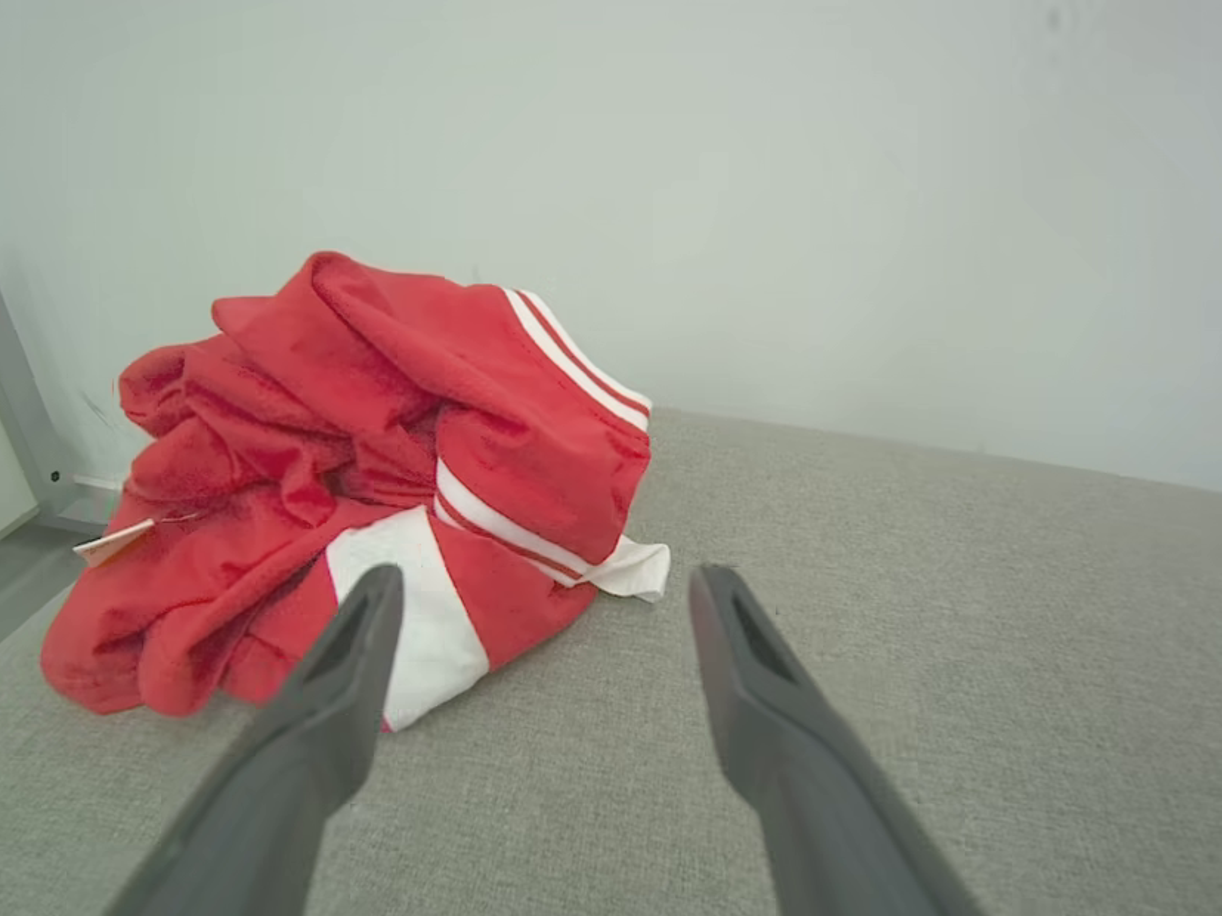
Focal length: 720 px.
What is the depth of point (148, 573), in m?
0.247
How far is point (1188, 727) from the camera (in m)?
0.239
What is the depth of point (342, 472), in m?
0.267
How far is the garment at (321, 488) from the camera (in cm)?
25.1
